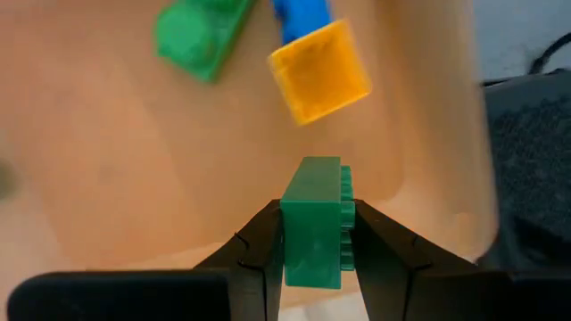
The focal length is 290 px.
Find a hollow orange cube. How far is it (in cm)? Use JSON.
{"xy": [322, 79], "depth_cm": 12.1}
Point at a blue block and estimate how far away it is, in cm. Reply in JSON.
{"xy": [304, 16], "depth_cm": 13.1}
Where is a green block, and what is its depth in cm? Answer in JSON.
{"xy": [318, 212], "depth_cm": 8.7}
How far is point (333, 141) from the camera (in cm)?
17.8
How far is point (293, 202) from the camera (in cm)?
8.8
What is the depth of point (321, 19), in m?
0.134
